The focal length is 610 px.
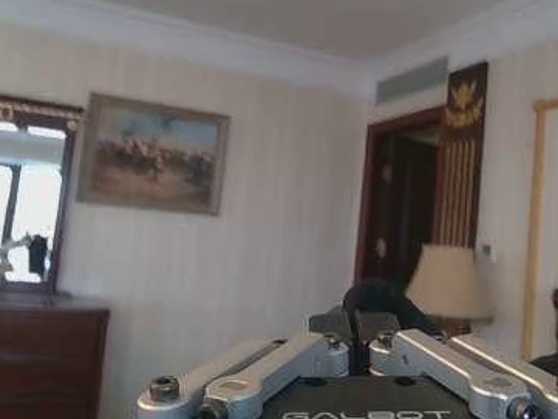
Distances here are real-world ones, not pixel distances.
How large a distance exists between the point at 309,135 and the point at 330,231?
625 mm

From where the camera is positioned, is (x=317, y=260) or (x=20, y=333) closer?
(x=20, y=333)

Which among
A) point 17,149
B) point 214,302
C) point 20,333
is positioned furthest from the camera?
point 214,302

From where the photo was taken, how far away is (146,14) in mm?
3436

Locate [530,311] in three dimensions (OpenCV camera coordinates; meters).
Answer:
(1.057, 0.427, 2.511)

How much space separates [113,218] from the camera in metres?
3.401

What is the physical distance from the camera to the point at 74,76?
3328 millimetres

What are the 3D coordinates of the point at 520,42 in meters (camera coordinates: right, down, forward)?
(1.119, -0.775, 2.730)

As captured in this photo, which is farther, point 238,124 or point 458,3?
point 238,124

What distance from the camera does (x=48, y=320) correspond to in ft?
9.271

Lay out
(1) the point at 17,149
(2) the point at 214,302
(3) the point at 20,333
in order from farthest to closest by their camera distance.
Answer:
(2) the point at 214,302 → (1) the point at 17,149 → (3) the point at 20,333

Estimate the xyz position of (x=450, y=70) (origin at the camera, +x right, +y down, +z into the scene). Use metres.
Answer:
(0.922, -0.748, 3.193)

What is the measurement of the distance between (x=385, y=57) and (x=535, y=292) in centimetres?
185.4

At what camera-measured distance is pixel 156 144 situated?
3484 millimetres

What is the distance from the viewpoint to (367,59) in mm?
3861

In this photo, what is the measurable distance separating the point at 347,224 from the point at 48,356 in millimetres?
1936

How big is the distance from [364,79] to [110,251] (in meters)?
1.946

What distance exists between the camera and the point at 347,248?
394.2cm

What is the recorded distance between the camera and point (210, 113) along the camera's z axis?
3606mm

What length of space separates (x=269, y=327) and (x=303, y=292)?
298 millimetres

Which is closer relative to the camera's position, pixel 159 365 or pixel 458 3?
pixel 458 3

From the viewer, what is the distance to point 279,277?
3761mm

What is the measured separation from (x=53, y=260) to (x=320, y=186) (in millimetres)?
1626
